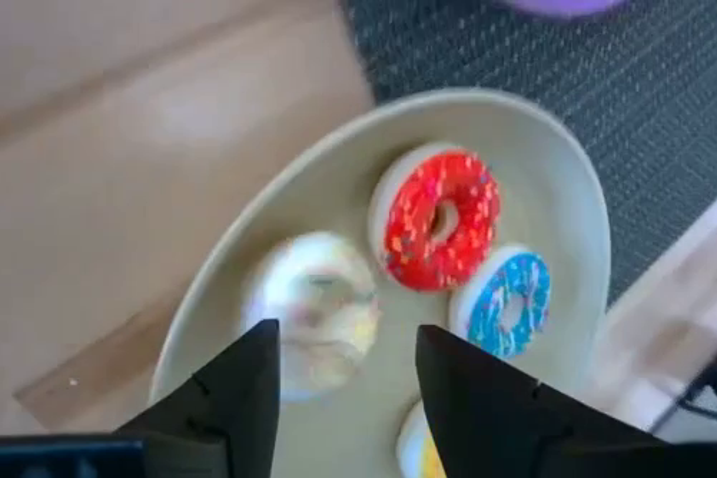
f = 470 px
Is the small red donut located at [441, 255] the wrong answer to 'which is more to the left in this image, the small red donut located at [441, 255] or the white-iced donut located at [311, 288]?' -> yes
If this photo were mirrored left-to-right, would the white-iced donut located at [311, 288] then appear to the right of the small red donut located at [441, 255]? -> yes
